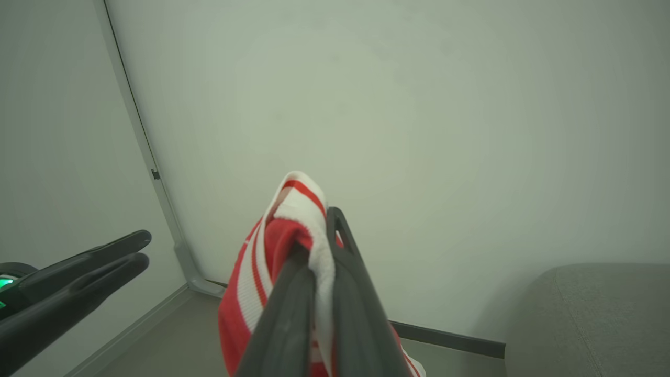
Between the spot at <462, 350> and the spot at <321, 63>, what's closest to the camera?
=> the spot at <321, 63>
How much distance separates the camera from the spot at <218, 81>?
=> approx. 0.612 m
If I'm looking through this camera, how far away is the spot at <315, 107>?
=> approx. 0.546 m
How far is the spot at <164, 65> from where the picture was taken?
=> approx. 0.660 m
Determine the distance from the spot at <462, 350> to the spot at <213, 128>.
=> approx. 0.858 m
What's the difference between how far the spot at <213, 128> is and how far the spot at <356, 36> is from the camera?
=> approx. 0.240 m
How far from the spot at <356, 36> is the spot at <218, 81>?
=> approx. 0.354 m
